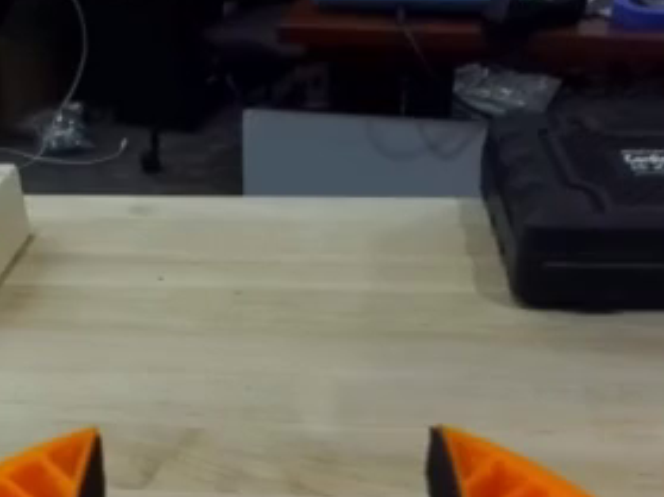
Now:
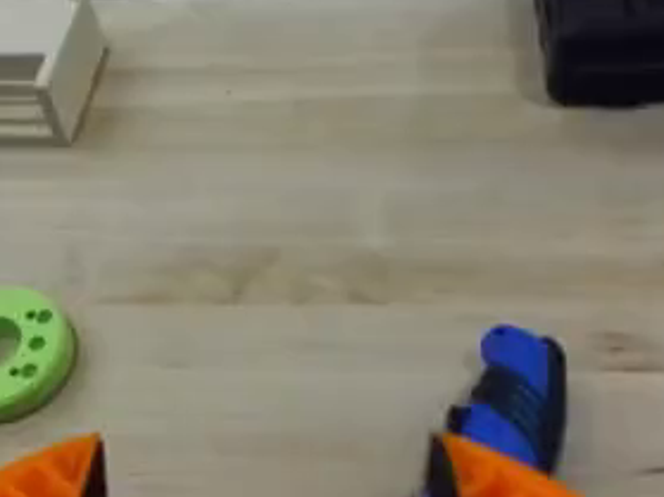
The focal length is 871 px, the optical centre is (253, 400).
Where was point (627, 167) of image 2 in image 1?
[610, 368]
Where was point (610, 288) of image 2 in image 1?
[611, 491]
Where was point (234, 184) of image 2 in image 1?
[155, 363]
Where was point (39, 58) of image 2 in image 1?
out of view
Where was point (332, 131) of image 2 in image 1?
[272, 319]
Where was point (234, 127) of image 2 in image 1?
[162, 310]
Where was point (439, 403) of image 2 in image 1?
out of view
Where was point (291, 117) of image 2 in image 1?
[227, 304]
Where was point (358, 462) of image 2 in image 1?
out of view
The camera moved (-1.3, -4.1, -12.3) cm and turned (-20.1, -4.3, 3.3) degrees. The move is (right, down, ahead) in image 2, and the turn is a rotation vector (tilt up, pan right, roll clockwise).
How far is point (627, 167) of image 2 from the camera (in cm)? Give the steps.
Same point in image 1: (610, 368)
Lens distortion: small
Corrected for the turn = (610, 368) rotated by (20.1, 4.3, -3.3) degrees = (712, 11)
Disparity in y = 11 − 167 = -156 px
Pixels from centre = 11 − 400 = -389 px
Depth = (focal length × move down − pixels from centre × move ahead) ÷ disparity = (871 × (-4.1) − (-389) × (-12.3)) ÷ (-156) = (-3571.1 − 4784.7) ÷ (-156) = -8355.8 ÷ (-156) = 53.6 cm
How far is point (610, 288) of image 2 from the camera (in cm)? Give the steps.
Same point in image 1: (611, 491)
Lens distortion: small
Corrected for the turn = (611, 491) rotated by (20.1, 4.3, -3.3) degrees = (699, 154)
Disparity in y = 154 − 288 = -134 px
Pixels from centre = 154 − 400 = -246 px
Depth = (focal length × move down − pixels from centre × move ahead) ÷ disparity = (871 × (-4.1) − (-246) × (-12.3)) ÷ (-134) = (-3571.1 − 3025.8) ÷ (-134) = -6596.9 ÷ (-134) = 49.2 cm
